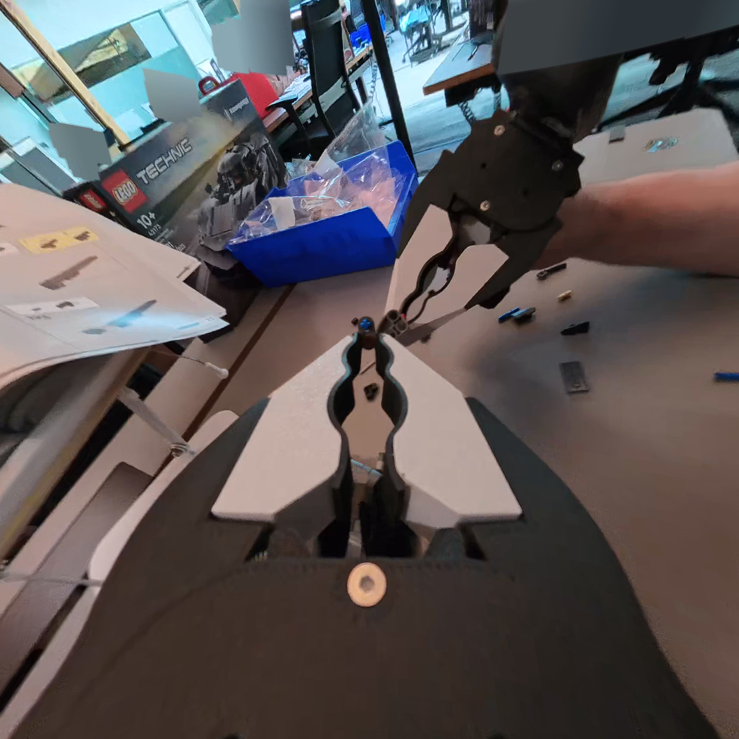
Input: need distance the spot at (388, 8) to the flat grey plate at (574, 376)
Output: about 665.2 centimetres
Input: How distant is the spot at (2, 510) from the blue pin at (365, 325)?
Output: about 25.0 centimetres
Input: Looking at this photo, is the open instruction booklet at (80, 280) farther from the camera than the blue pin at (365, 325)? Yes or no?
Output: yes
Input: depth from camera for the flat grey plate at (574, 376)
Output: about 27.6 centimetres
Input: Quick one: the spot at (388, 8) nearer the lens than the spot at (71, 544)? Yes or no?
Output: no
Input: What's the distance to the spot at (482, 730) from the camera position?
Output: about 3.7 centimetres
